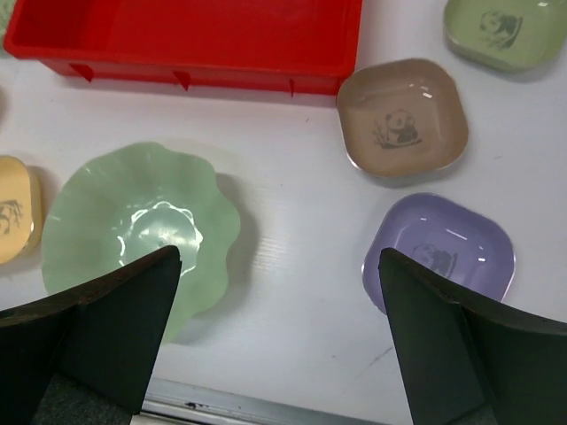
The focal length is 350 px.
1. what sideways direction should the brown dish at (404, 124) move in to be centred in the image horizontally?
left
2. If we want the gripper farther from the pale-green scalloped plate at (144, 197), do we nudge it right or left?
right
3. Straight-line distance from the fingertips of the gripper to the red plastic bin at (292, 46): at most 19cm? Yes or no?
no
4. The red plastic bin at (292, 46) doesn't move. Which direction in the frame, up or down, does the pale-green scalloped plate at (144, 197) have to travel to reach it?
up
